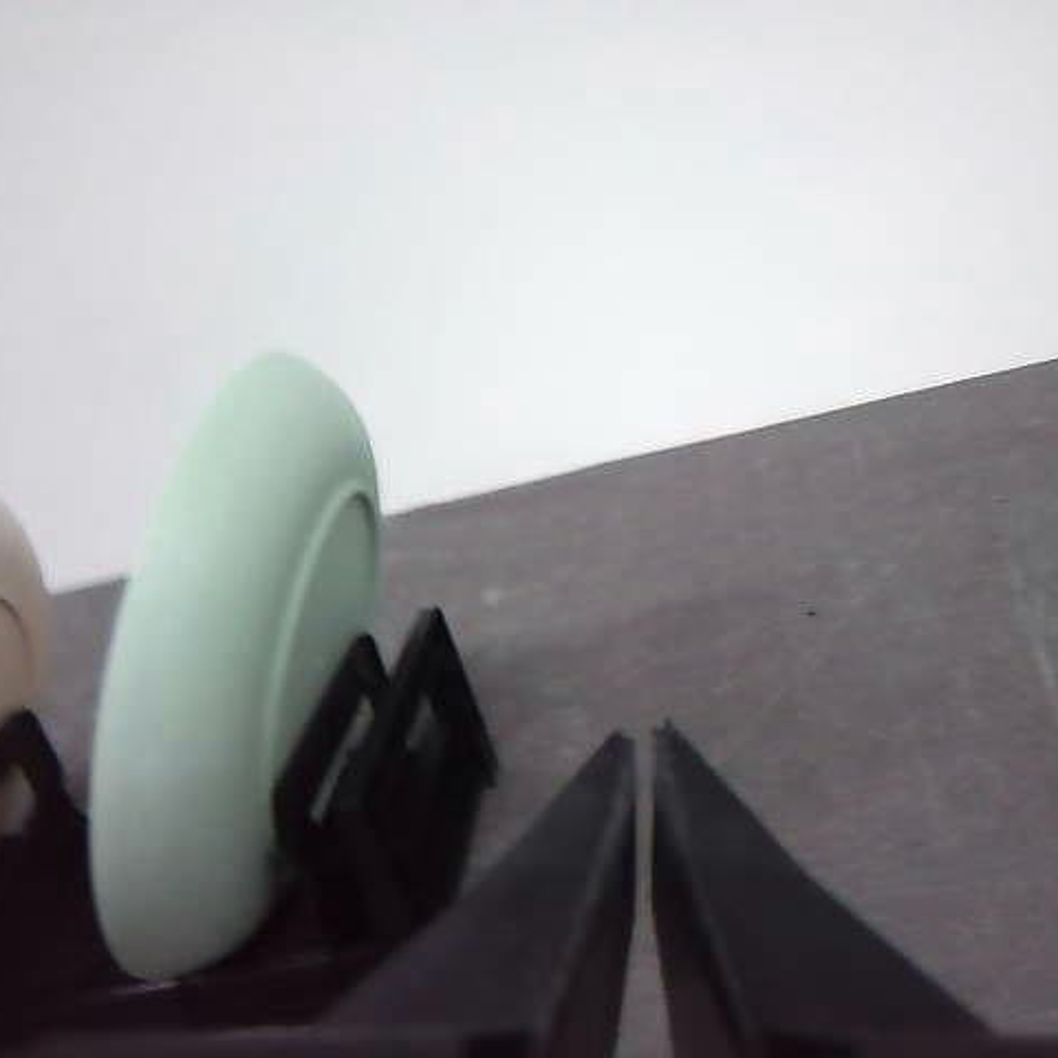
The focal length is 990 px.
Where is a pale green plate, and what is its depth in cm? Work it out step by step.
Position in the image: (252, 594)
Edge pixels: (123, 964), (325, 381)
Apparent span = sqrt((325 - 123)^2 + (964 - 381)^2) = 617 px
Real span ≈ 17.4 cm
Distance from the camera = focal length * real span / apparent span = 990 * 17.4 / 617 = 27.9 cm
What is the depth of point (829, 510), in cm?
57.3
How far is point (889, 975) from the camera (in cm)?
7.3
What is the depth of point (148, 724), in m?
0.24
